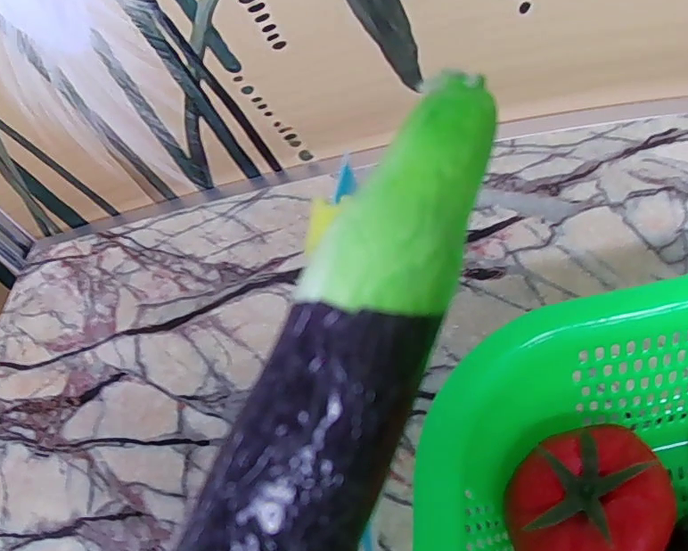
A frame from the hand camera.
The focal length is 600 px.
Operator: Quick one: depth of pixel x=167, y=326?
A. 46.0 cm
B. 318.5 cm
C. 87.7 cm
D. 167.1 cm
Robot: A
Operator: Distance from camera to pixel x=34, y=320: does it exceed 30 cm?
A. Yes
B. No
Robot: A
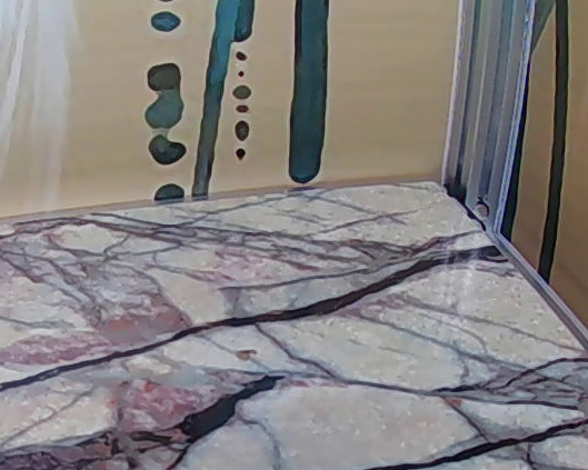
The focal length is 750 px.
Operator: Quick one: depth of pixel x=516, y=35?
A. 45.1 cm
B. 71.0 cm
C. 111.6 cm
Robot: A
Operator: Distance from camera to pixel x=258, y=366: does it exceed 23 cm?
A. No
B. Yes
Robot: B
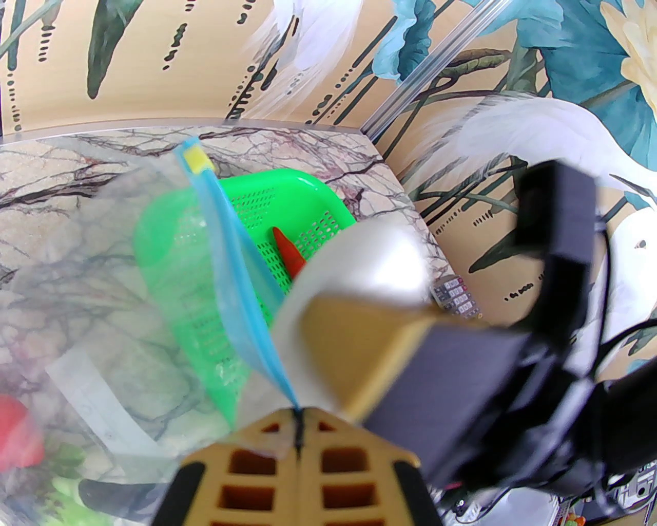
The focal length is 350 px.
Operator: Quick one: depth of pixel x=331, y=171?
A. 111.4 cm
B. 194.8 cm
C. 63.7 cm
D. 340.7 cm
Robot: C
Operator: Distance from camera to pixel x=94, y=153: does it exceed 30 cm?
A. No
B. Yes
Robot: B
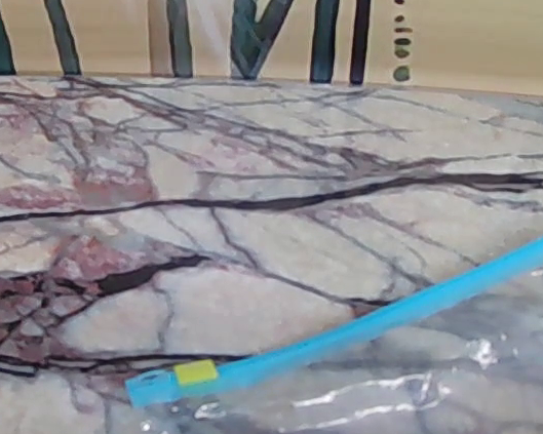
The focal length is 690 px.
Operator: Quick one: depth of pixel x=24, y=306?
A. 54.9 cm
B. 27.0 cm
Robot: B
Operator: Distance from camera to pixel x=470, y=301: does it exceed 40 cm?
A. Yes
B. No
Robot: B
